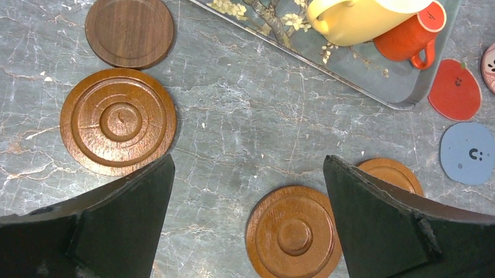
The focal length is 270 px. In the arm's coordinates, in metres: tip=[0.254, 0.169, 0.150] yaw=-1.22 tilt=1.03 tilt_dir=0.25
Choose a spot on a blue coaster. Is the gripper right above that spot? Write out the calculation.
Blue coaster: at (467, 148)
Spot straight below the gripper: (226, 163)
Gap right in the picture ≈ 0.314 m
Gap up in the picture ≈ 0.020 m
Picture right, in the arm's axes = (cos(yaw), sin(yaw)) = (cos(-1.22), sin(-1.22)) = (0.344, -0.939)
Picture up, in the arm's axes = (-sin(yaw), cos(yaw)) = (0.939, 0.344)
Move = gap right * picture right + gap up * picture up = 0.314 * (0.344, -0.939) + 0.020 * (0.939, 0.344) = (0.127, -0.288) m
Goal = tip + move = (0.254, 0.169) + (0.127, -0.288) = (0.381, -0.119) m
Length of the move = sqrt(0.127^2 + (-0.288)^2) = 0.315 m
Lined up (within 0.02 m)? 0.315 >= 0.02, so no
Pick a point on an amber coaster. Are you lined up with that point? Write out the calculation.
Amber coaster: at (118, 122)
Spot straight below the gripper: (226, 163)
Gap right in the picture ≈ -0.110 m
Gap up in the picture ≈ 0.041 m
Picture right, in the arm's axes = (cos(yaw), sin(yaw)) = (cos(-1.22), sin(-1.22)) = (0.344, -0.939)
Picture up, in the arm's axes = (-sin(yaw), cos(yaw)) = (0.939, 0.344)
Move = gap right * picture right + gap up * picture up = -0.110 * (0.344, -0.939) + 0.041 * (0.939, 0.344) = (0.001, 0.117) m
Goal = tip + move = (0.254, 0.169) + (0.001, 0.117) = (0.255, 0.286) m
Length of the move = sqrt(0.001^2 + 0.117^2) = 0.117 m
Lined up (within 0.02 m)? 0.117 >= 0.02, so no
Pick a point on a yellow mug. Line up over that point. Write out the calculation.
Yellow mug: at (360, 8)
Spot straight below the gripper: (226, 163)
Gap right in the picture ≈ 0.111 m
Gap up in the picture ≈ 0.136 m
Picture right, in the arm's axes = (cos(yaw), sin(yaw)) = (cos(-1.22), sin(-1.22)) = (0.344, -0.939)
Picture up, in the arm's axes = (-sin(yaw), cos(yaw)) = (0.939, 0.344)
Move = gap right * picture right + gap up * picture up = 0.111 * (0.344, -0.939) + 0.136 * (0.939, 0.344) = (0.166, -0.057) m
Goal = tip + move = (0.254, 0.169) + (0.166, -0.057) = (0.420, 0.112) m
Length of the move = sqrt(0.166^2 + (-0.057)^2) = 0.176 m
Lined up before moving (within 0.02 m)? 0.176 >= 0.02, so no
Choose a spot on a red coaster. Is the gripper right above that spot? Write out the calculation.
Red coaster: at (455, 96)
Spot straight below the gripper: (226, 163)
Gap right in the picture ≈ 0.301 m
Gap up in the picture ≈ 0.089 m
Picture right, in the arm's axes = (cos(yaw), sin(yaw)) = (cos(-1.22), sin(-1.22)) = (0.344, -0.939)
Picture up, in the arm's axes = (-sin(yaw), cos(yaw)) = (0.939, 0.344)
Move = gap right * picture right + gap up * picture up = 0.301 * (0.344, -0.939) + 0.089 * (0.939, 0.344) = (0.187, -0.252) m
Goal = tip + move = (0.254, 0.169) + (0.187, -0.252) = (0.441, -0.083) m
Length of the move = sqrt(0.187^2 + (-0.252)^2) = 0.314 m
Lined up (within 0.02 m)? 0.314 >= 0.02, so no
